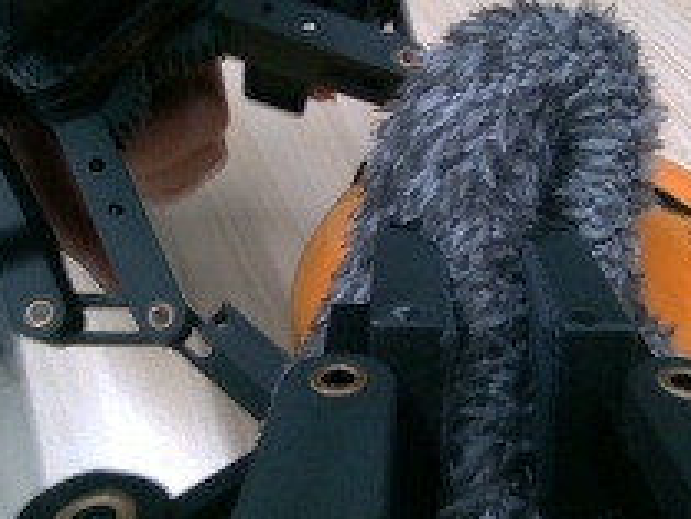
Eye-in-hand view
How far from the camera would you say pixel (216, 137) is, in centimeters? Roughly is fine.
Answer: 21 centimeters.
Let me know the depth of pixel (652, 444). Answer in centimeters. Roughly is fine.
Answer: Roughly 6 centimeters.
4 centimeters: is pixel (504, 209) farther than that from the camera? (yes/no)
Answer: yes
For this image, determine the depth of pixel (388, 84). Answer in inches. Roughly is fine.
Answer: About 6 inches from the camera.
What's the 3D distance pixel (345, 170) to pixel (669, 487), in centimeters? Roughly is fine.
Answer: It comes to 24 centimeters.
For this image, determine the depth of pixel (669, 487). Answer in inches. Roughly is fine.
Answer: About 2 inches.
